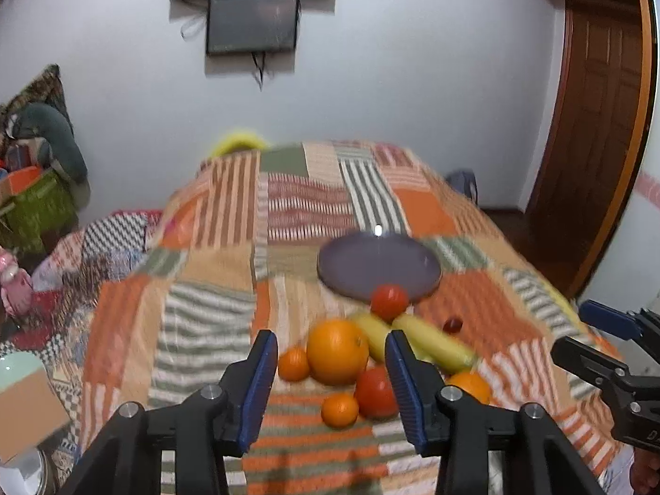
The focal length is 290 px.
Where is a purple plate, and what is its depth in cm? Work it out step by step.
Location: (378, 261)
Edges: (316, 265), (441, 270)
Apparent size = sqrt((441 - 316)**2 + (270 - 265)**2) = 125 px
Physical size ~ 19.2 cm
Distance = focal length * physical size / apparent size = 290 * 19.2 / 125 = 44.5 cm
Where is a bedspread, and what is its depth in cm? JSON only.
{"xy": [219, 289], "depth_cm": 38.2}
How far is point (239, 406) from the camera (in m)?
0.075
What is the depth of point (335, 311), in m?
0.358
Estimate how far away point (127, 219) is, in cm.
69.6
